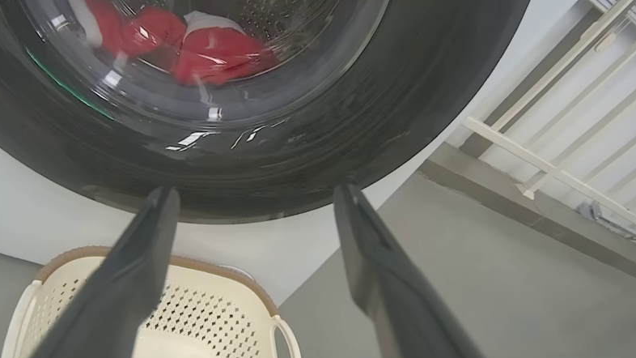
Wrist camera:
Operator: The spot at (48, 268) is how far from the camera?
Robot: Approx. 38.7 centimeters.
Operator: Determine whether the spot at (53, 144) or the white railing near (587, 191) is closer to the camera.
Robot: The spot at (53, 144).
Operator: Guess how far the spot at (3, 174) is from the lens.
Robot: Approx. 38.6 centimeters.
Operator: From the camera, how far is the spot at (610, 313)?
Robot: Approx. 143.0 centimeters.
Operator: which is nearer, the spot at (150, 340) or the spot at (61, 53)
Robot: The spot at (61, 53).
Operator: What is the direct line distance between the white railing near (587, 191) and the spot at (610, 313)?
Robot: Approx. 40.1 centimeters.
